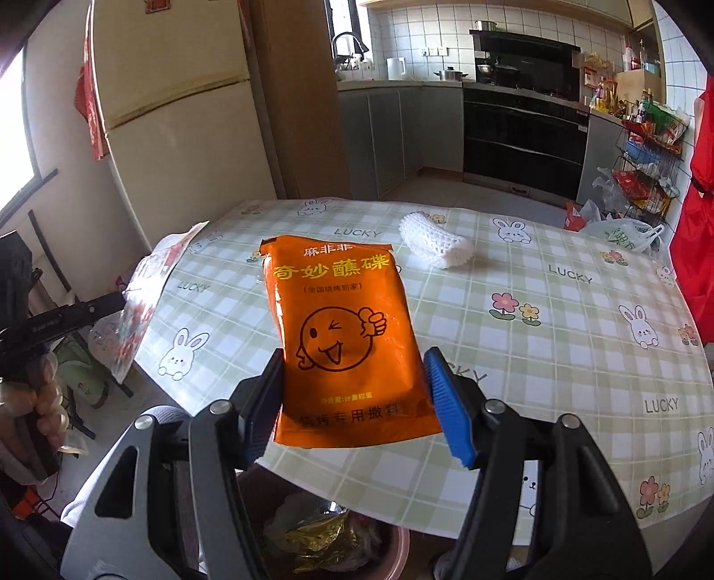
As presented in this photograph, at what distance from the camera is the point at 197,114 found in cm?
55.2

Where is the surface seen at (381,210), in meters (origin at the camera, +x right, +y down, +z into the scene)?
(0.054, -0.169, 0.599)

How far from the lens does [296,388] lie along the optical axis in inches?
3.95

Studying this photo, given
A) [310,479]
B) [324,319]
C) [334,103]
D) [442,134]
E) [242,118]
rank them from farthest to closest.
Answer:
[442,134] → [334,103] → [242,118] → [310,479] → [324,319]

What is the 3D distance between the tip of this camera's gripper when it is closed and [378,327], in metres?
0.03

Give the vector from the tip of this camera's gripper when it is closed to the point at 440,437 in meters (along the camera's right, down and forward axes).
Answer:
(0.079, 0.111, 0.100)

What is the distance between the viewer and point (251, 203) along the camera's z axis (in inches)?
29.80

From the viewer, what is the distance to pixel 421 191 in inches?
70.59

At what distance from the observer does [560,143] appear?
4.188 feet

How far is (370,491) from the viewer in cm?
19.7

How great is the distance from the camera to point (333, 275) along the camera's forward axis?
121 mm

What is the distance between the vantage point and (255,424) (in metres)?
0.07

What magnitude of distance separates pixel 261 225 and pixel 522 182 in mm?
1870

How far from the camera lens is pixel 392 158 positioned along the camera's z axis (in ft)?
5.16

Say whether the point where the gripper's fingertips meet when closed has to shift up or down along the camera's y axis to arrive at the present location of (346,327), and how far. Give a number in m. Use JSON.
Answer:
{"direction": "up", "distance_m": 0.020}

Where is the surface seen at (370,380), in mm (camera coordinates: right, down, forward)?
(5, 36, 102)

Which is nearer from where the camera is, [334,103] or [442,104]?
[334,103]

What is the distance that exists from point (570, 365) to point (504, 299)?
0.452 ft

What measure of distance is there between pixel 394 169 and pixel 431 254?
1428mm

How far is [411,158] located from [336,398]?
6.564ft

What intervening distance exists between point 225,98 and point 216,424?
34.16 inches

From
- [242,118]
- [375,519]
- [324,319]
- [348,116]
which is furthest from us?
[348,116]

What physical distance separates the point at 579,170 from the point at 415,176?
50.26 inches

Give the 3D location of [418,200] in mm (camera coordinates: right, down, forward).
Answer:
(395, -560, 1708)

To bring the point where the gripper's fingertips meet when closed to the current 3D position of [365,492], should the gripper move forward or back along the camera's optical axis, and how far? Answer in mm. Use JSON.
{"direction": "forward", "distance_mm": 67}

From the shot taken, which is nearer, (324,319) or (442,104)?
(324,319)

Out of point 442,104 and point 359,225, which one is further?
point 442,104
